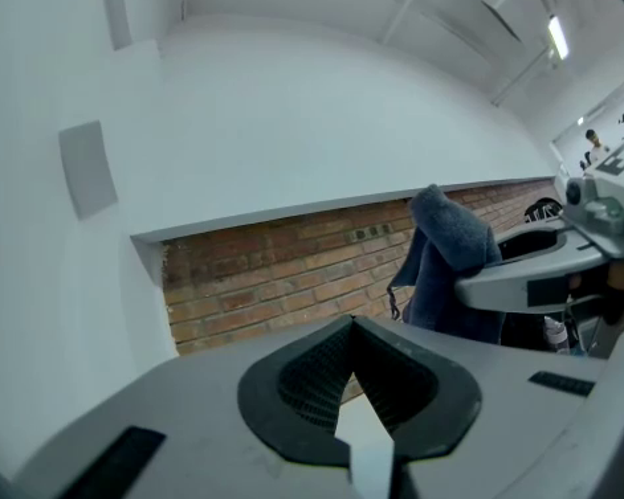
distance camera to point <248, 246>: 708 millimeters
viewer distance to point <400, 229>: 867 millimeters
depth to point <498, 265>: 94 millimeters
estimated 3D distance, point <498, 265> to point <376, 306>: 695 millimeters
